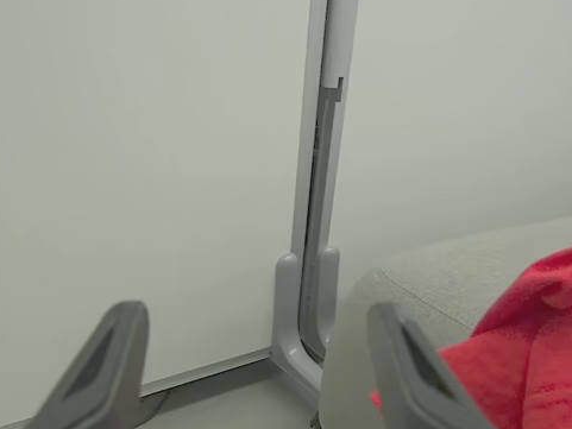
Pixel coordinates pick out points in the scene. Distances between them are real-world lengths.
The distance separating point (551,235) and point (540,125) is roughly 50 centimetres.
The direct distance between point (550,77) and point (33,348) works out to 96 centimetres.
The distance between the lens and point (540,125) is 110 centimetres.
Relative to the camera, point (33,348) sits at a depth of 70 centimetres.
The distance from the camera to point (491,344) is 19 centimetres.
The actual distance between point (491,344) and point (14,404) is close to 69 centimetres.
